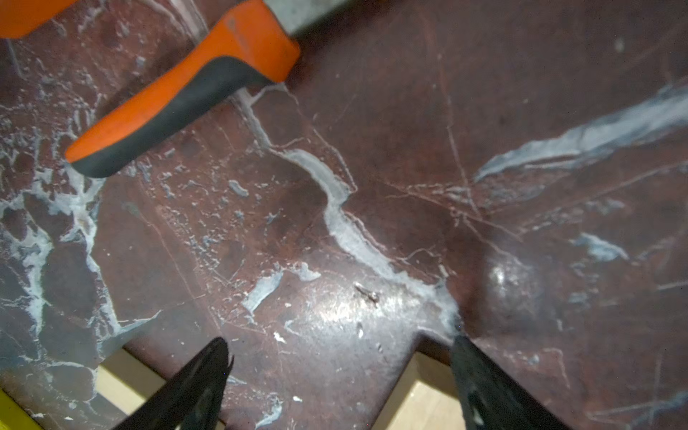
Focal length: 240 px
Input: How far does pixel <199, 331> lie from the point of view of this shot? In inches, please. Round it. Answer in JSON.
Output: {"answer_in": 6}
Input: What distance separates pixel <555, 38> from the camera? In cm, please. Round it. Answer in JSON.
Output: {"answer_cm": 7}
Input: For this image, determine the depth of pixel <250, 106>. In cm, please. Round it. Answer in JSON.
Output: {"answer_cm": 9}
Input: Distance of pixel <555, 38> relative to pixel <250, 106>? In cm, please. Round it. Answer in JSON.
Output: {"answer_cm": 10}
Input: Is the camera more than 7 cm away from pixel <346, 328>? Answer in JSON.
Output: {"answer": true}
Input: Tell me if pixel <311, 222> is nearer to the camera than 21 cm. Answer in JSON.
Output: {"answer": true}
